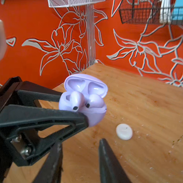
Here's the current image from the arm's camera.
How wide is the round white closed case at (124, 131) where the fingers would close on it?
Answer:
1.9 in.
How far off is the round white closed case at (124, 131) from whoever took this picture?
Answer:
15.0 in.
